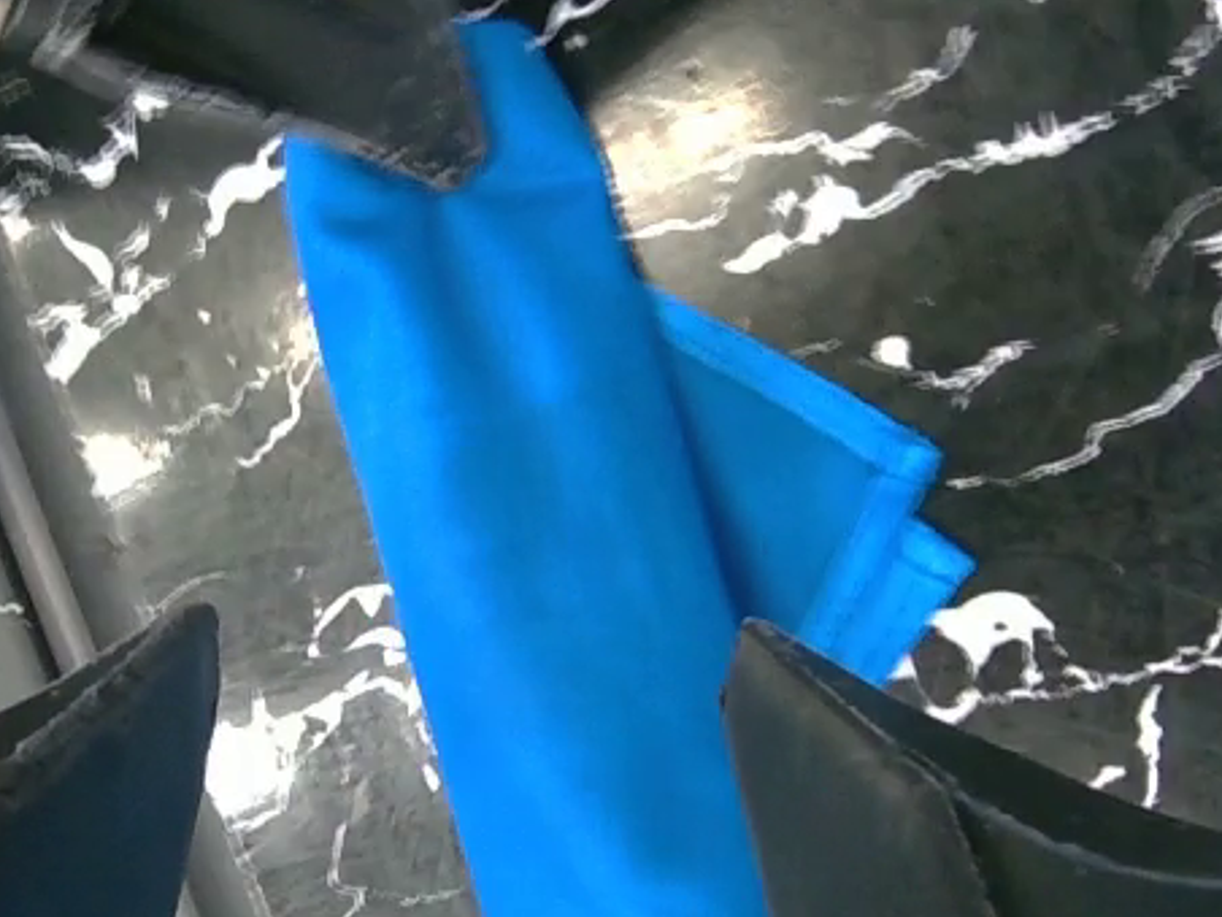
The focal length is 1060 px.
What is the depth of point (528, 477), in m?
0.205
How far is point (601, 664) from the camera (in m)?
0.200
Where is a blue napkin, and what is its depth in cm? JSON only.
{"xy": [601, 477], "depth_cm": 20.5}
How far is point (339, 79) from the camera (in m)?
0.183
